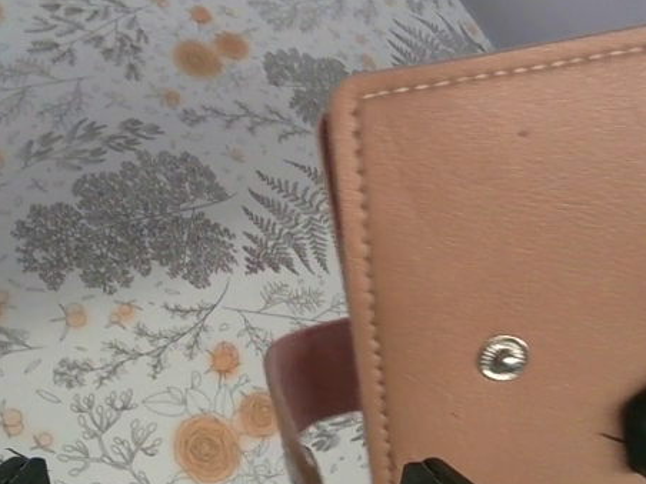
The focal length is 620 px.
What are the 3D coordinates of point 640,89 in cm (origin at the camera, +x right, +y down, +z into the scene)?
(4.8, -2.4, 10.6)

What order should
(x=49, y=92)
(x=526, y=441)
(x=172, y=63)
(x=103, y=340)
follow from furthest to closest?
(x=172, y=63) > (x=49, y=92) > (x=103, y=340) > (x=526, y=441)

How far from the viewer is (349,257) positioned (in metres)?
0.103

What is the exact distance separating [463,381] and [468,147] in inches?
1.61

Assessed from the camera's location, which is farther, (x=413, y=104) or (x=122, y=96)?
(x=122, y=96)

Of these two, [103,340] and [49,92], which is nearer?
[103,340]

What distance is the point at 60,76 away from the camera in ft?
1.362

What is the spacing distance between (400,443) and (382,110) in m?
0.059

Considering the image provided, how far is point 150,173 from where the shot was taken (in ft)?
1.352

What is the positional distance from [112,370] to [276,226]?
0.163 meters

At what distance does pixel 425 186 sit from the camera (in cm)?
10.1

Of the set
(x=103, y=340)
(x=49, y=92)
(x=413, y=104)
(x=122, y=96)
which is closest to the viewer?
(x=413, y=104)

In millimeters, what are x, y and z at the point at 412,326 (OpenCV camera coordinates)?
(15, 14, 108)

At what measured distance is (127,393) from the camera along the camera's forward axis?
12.93 inches

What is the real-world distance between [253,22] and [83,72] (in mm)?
177

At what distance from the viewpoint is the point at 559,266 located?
0.111m

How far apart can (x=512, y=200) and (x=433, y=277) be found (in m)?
0.017

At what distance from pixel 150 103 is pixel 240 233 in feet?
0.393

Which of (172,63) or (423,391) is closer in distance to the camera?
(423,391)

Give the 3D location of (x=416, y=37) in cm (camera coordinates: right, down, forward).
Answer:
(9.1, -20.7, 66.0)

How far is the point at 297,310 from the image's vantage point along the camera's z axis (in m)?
0.415

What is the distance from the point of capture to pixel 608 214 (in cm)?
11.0

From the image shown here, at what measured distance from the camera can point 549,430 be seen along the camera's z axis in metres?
0.120
